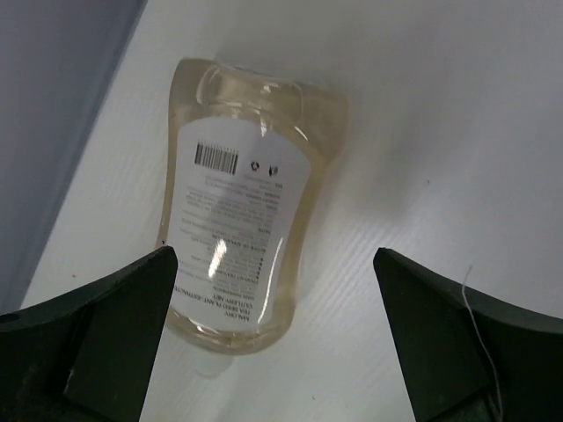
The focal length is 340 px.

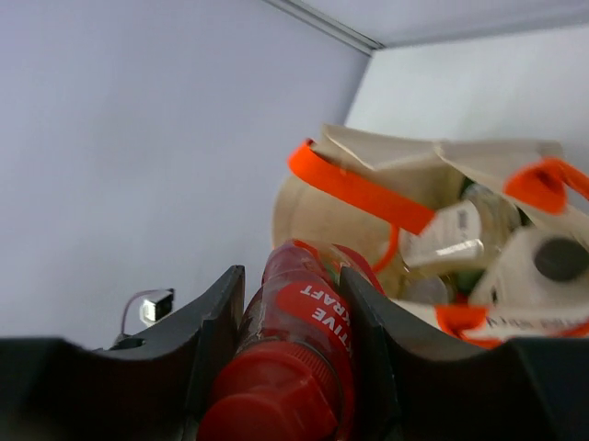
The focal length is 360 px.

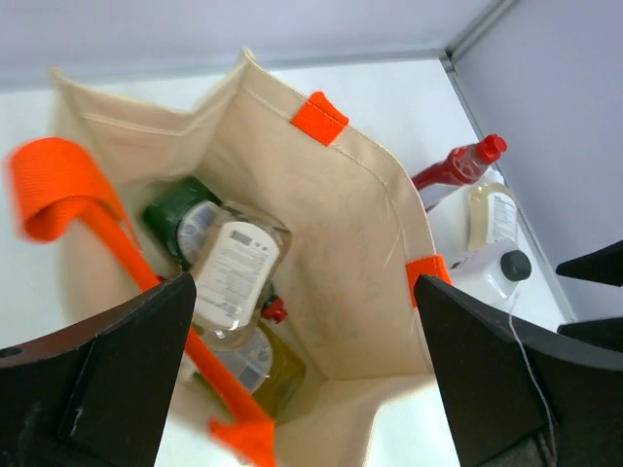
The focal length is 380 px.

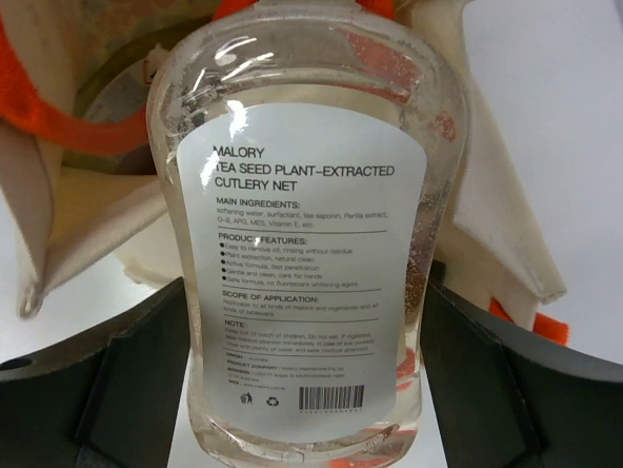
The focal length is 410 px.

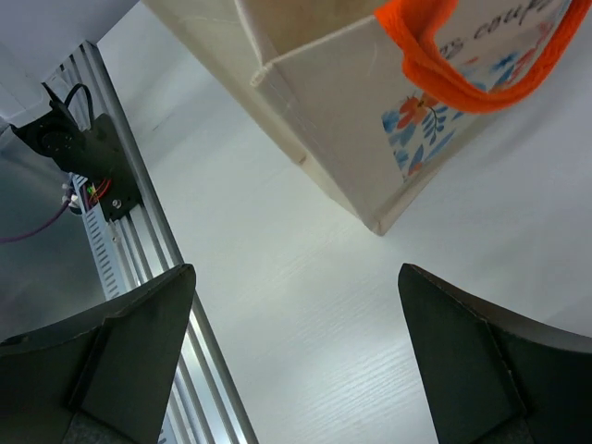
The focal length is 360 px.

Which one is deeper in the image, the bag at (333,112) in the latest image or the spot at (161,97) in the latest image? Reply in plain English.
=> The spot at (161,97) in the latest image is the more distant one.
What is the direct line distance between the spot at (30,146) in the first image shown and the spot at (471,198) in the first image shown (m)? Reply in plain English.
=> Around 0.275 meters.
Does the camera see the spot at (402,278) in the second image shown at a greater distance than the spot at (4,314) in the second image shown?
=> nope
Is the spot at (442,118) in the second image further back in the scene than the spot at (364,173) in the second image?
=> yep
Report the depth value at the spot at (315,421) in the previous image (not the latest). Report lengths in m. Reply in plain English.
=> 0.115 meters or so.
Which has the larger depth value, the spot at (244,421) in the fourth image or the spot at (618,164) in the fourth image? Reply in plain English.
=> The spot at (618,164) in the fourth image, by depth.
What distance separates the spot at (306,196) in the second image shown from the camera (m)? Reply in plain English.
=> I'd say 0.468 meters.
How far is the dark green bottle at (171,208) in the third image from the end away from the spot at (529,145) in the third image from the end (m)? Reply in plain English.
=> About 0.700 meters, straight-line.
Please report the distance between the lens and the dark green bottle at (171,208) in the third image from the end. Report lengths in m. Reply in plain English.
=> 0.431 meters, roughly.
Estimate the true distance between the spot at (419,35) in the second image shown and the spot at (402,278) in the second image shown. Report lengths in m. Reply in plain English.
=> That's roughly 0.496 meters.
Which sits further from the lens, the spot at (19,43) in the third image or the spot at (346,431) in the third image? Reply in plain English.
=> The more distant is the spot at (19,43) in the third image.
